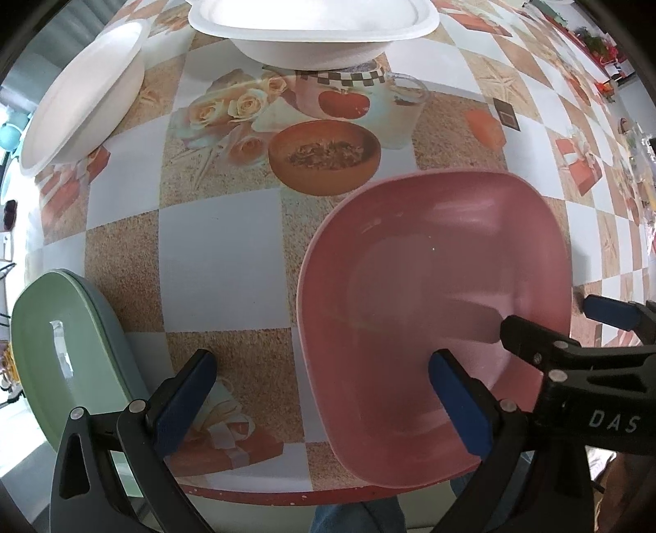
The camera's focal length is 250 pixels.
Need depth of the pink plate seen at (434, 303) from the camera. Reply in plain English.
It's roughly 0.108 meters from the lens.

